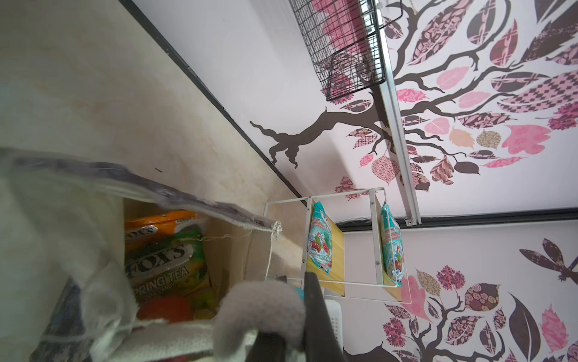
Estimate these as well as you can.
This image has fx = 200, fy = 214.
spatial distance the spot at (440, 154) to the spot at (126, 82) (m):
0.806
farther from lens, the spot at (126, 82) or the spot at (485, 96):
spot at (485, 96)
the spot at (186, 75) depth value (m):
0.497
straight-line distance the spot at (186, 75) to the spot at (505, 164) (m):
0.925
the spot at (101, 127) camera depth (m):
0.327
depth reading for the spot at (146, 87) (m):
0.397
